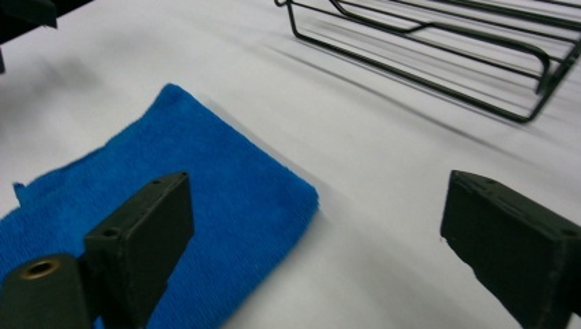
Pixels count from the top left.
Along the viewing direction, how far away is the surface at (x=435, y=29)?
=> About 0.245 m
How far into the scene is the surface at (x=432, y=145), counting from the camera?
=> About 0.178 m
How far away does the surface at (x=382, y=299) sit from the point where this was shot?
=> About 0.134 m
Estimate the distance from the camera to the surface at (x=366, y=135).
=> About 0.193 m
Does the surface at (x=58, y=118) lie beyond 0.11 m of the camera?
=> Yes
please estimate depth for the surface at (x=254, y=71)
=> About 0.258 m
